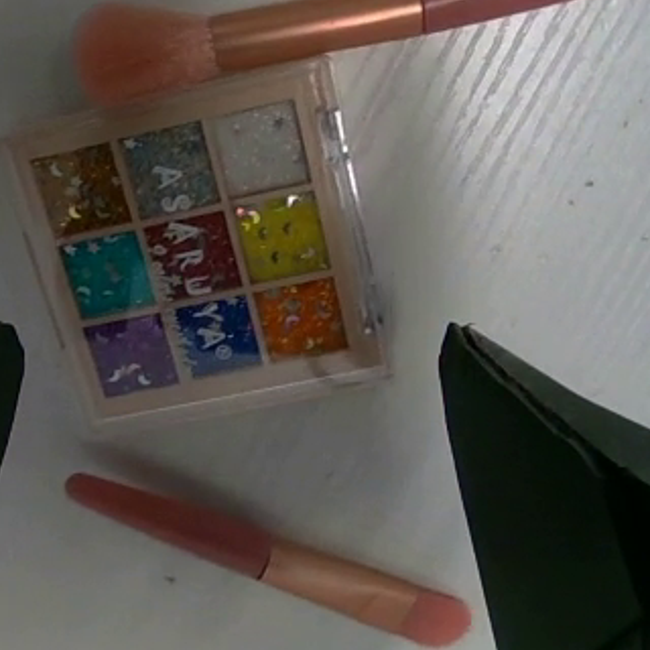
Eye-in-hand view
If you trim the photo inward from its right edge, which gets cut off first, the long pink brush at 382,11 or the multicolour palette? the long pink brush
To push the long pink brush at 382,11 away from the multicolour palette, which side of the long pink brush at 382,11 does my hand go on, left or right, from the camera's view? left
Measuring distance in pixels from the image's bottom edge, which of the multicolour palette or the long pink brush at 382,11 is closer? the multicolour palette
